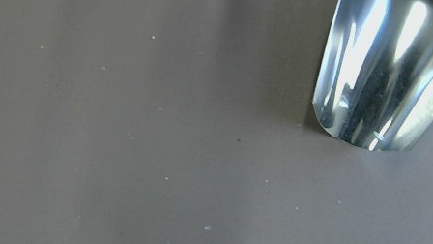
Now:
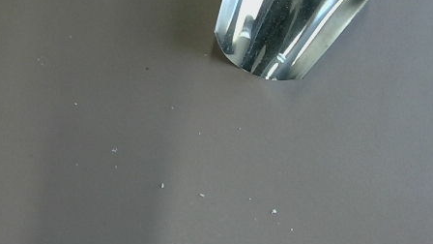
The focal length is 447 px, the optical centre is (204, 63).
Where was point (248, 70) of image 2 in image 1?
[348, 141]
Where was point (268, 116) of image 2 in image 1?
[368, 189]
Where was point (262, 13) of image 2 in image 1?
[360, 82]
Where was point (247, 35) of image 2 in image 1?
[345, 104]
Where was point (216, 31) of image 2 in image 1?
[315, 101]
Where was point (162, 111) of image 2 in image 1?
[256, 185]
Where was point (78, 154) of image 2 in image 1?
[170, 231]
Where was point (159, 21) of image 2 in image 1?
[250, 92]
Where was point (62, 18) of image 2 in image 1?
[152, 91]
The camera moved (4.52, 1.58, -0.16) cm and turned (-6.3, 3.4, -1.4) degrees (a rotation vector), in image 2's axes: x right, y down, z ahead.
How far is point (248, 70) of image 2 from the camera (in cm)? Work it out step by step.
In image 1: (348, 141)
Lens distortion: small
With the camera's turn undone = (348, 141) rotated by (6.3, -3.4, 1.4) degrees = (316, 93)
Shift in x = 316 - 248 = 68 px
Pixels from centre = 316 - 204 = 112 px
Depth = (focal length · move right - pixels from centre · move ahead) / shift = (447 · 4.52 - 112 · (-0.16)) / 68 = (2020.44 - (-17.92)) / 68 = 2038.36 / 68 = 30.0 cm
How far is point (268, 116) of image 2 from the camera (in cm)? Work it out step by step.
In image 1: (368, 189)
Lens distortion: small
With the camera's turn undone = (368, 189) rotated by (6.3, -3.4, 1.4) degrees = (333, 139)
Shift in x = 333 - 268 = 65 px
Pixels from centre = 333 - 204 = 129 px
Depth = (focal length · move right - pixels from centre · move ahead) / shift = (447 · 4.52 - 129 · (-0.16)) / 65 = (2020.44 - (-20.64)) / 65 = 2041.08 / 65 = 31.4 cm
